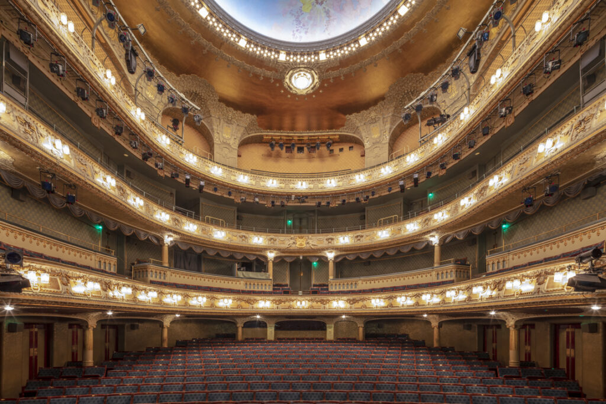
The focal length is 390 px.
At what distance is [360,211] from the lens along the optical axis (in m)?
28.3

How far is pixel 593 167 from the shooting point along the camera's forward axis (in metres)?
12.0

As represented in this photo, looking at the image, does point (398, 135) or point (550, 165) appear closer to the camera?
point (550, 165)

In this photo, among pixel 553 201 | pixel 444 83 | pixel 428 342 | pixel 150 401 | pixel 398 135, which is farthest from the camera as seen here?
pixel 398 135

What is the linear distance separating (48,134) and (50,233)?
5.43 metres

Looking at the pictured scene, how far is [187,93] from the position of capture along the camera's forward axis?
24.7 meters

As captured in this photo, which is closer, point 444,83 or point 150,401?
point 150,401

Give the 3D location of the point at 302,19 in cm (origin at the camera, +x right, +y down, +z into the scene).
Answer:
(-6, -1206, 2597)

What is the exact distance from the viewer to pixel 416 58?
22.6 metres

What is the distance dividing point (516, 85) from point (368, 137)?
44.6ft

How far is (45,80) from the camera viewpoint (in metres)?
13.9

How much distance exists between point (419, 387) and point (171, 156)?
53.2 feet

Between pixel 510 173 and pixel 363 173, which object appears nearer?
pixel 510 173

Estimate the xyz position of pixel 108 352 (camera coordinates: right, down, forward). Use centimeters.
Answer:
(-929, 715, 1867)

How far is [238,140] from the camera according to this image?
2802 cm

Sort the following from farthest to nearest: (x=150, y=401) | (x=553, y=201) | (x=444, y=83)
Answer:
(x=444, y=83) → (x=553, y=201) → (x=150, y=401)

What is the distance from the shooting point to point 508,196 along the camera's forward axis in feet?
49.2

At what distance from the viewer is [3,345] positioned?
13180mm

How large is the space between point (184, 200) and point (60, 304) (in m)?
14.8

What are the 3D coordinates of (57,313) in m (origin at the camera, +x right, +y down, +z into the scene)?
(-8.89, 4.01, 14.16)

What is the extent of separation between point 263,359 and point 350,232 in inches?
461

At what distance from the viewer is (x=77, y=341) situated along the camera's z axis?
1709cm

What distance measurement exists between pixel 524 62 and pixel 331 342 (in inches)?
597
